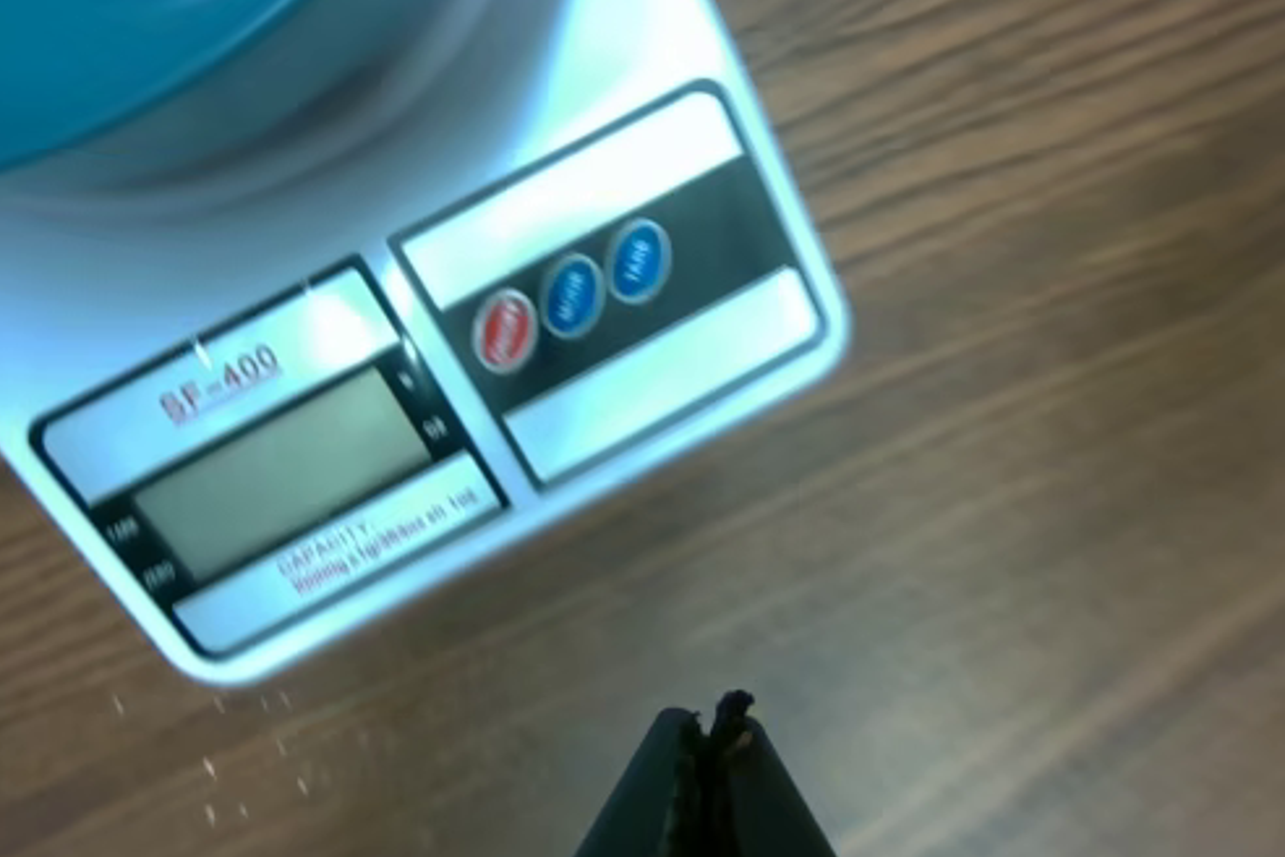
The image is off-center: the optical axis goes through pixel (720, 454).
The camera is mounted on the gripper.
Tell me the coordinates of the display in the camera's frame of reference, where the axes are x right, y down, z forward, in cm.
(-8.6, 0.6, 15.9)
